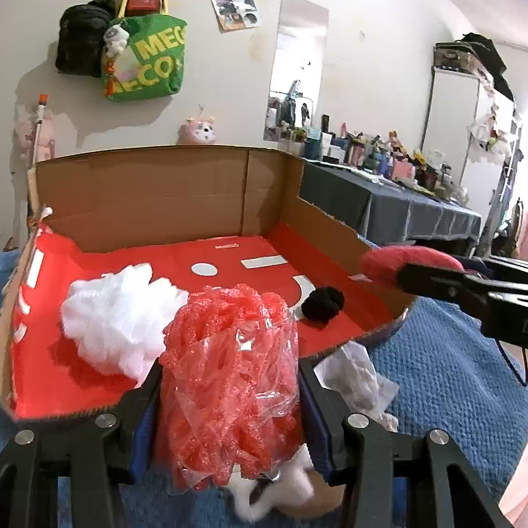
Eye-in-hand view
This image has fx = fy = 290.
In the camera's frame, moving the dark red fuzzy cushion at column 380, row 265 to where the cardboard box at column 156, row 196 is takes 192 mm to the left, 107 mm up and 181 mm forward.
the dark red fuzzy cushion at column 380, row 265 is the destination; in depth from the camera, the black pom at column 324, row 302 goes closer
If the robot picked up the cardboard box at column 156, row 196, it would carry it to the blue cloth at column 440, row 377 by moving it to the right in the frame.
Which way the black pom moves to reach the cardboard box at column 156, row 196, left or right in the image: left.
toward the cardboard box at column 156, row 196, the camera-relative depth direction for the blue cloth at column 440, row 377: farther
